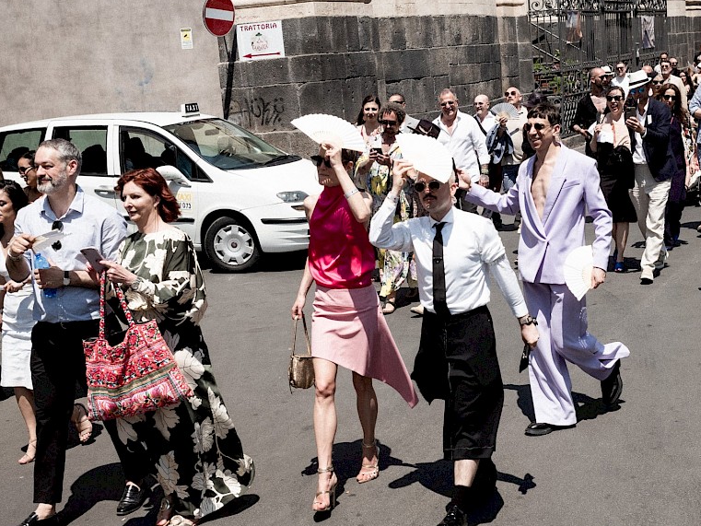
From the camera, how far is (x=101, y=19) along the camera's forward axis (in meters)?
17.4

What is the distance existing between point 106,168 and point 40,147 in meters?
6.67

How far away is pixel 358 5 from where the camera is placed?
17.0 m

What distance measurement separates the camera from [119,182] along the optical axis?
4.89m

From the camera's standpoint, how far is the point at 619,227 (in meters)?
10.1

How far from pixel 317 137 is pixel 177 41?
12844 millimetres

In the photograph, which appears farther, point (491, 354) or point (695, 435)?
point (695, 435)

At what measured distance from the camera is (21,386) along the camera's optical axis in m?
6.17

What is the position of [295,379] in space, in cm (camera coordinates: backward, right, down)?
(-514, -27, 57)

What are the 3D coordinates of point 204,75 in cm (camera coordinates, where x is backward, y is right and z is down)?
(-1701, -235, -303)

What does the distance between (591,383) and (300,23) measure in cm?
1026

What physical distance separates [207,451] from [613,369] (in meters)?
2.52

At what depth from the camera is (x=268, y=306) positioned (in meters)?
9.76

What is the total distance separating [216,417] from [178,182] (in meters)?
6.84

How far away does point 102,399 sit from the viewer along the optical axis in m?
4.73

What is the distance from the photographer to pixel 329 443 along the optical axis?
16.4 ft

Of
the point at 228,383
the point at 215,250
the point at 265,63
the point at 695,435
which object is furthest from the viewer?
the point at 265,63

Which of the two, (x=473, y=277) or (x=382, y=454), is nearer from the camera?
(x=473, y=277)

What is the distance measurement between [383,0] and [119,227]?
13548 millimetres

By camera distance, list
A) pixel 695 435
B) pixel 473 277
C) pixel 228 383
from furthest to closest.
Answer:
1. pixel 228 383
2. pixel 695 435
3. pixel 473 277

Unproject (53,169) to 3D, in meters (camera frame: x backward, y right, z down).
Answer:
(-5.06, -1.42, -0.45)

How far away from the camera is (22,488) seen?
5.78 metres
